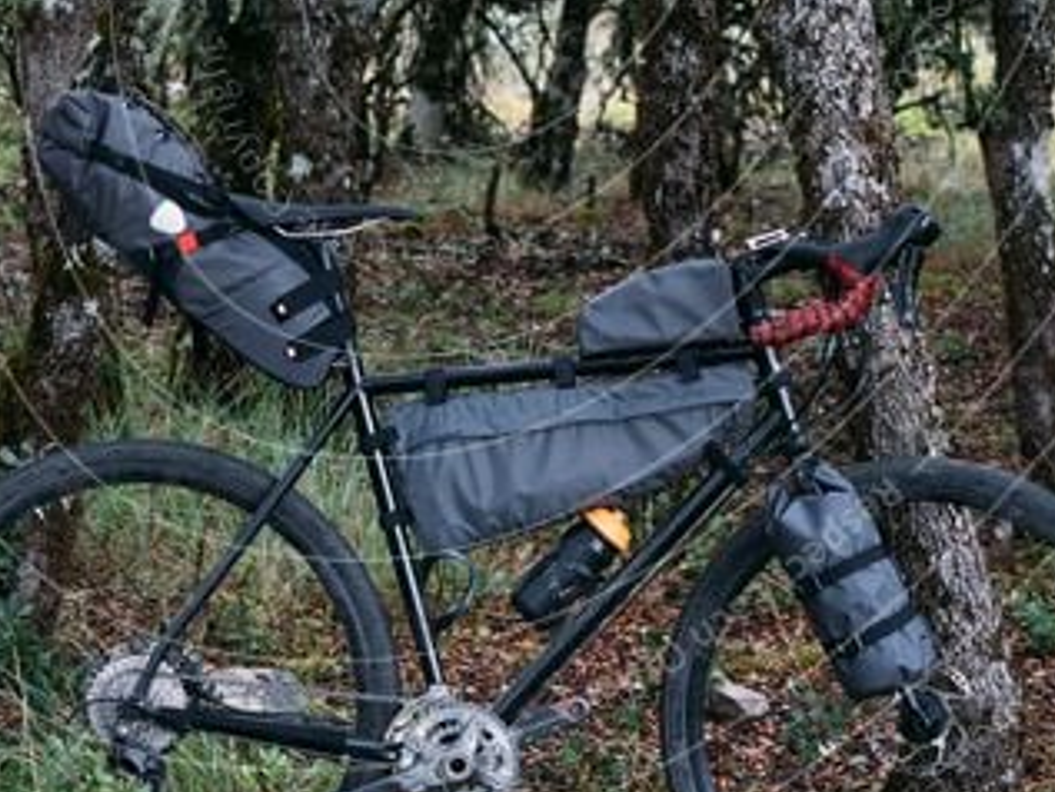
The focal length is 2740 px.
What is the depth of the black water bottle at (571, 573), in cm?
598.0
